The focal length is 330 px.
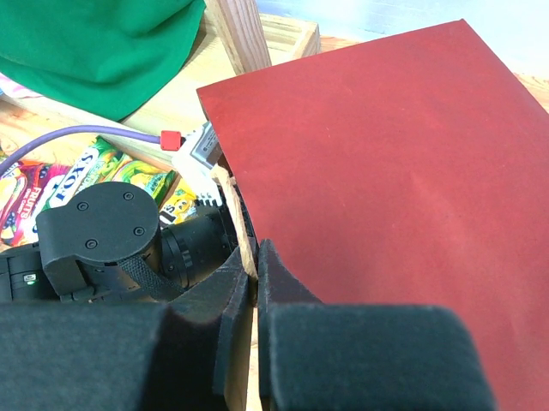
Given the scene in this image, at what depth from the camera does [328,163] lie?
22.1 centimetres

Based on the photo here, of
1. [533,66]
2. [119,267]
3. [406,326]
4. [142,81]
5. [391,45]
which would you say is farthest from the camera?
[142,81]

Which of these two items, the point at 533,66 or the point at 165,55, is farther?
the point at 165,55

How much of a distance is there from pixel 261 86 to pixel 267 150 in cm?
6.4

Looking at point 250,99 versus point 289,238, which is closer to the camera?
point 289,238

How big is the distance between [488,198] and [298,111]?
13.7 cm

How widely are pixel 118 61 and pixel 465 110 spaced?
0.460 metres

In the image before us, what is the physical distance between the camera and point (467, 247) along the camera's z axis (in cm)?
19.0

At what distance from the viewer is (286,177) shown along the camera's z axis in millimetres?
215

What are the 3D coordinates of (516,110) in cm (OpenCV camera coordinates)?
(18.0, -6.9, 24.2)

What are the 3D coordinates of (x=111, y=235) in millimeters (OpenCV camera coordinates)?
(-92, 18, 190)

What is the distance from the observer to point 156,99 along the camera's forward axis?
498 millimetres

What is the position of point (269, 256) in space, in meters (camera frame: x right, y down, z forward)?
(-0.001, 0.019, 0.116)

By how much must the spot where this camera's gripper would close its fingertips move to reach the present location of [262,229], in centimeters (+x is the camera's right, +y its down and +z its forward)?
(0.1, -0.4, 4.7)

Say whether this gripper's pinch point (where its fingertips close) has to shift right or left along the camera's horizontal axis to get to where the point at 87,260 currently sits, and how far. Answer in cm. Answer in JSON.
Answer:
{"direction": "left", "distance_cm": 9.5}

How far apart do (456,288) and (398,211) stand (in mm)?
53

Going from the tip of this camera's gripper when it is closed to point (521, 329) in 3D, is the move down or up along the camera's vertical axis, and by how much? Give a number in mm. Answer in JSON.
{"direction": "down", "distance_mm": 45}

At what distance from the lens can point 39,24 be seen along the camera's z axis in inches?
15.92

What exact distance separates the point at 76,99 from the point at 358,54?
1.317 ft

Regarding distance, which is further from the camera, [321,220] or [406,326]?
[321,220]

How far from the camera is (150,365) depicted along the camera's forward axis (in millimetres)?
31

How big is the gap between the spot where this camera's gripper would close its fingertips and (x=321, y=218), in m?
0.064

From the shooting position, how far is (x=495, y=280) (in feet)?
0.592

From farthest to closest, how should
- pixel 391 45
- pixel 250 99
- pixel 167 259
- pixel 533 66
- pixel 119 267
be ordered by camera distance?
pixel 533 66 → pixel 391 45 → pixel 250 99 → pixel 167 259 → pixel 119 267

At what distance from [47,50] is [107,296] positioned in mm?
383

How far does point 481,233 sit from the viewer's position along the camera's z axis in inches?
7.62

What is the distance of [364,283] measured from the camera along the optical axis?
182mm
